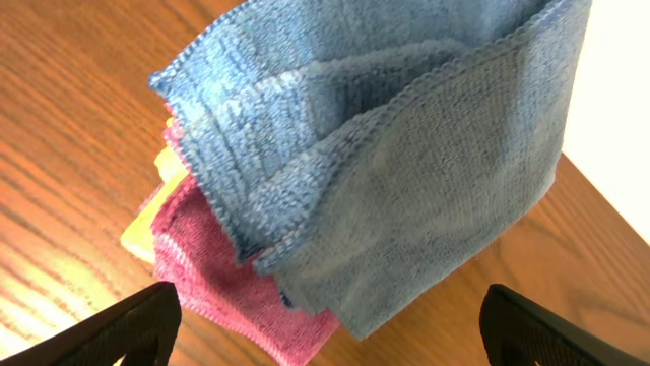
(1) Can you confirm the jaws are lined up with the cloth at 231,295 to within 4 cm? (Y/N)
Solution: N.
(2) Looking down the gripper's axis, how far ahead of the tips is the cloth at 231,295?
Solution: 36 mm.
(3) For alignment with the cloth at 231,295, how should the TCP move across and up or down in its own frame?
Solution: Left: 41 mm and down: 34 mm.
